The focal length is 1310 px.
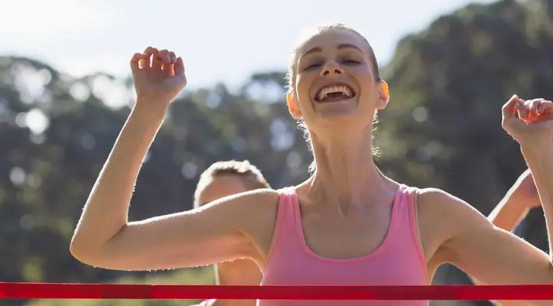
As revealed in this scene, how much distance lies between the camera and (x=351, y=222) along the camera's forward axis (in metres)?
2.90

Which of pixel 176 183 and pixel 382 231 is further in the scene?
pixel 176 183

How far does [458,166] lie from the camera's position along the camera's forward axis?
112ft

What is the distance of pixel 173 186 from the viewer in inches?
1715

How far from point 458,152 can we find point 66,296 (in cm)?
3192

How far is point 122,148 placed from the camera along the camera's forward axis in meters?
2.90

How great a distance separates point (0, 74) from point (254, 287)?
1679 inches

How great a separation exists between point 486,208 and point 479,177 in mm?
1460

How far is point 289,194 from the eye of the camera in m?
2.99

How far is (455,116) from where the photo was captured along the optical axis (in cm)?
3571

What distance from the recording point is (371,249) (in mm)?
2843

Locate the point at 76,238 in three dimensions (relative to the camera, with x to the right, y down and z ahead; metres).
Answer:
(-0.43, 0.19, 2.87)

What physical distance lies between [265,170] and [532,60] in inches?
418

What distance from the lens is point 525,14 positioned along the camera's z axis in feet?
126

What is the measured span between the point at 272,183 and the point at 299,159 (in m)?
1.60

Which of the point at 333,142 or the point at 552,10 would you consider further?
the point at 552,10

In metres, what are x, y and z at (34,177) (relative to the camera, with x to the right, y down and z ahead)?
(-7.48, 0.77, 40.99)

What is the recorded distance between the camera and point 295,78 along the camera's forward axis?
301 centimetres

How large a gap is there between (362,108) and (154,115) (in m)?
0.46

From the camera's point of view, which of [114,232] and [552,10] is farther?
[552,10]

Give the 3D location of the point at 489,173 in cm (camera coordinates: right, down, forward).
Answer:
(549, 52, 3372)
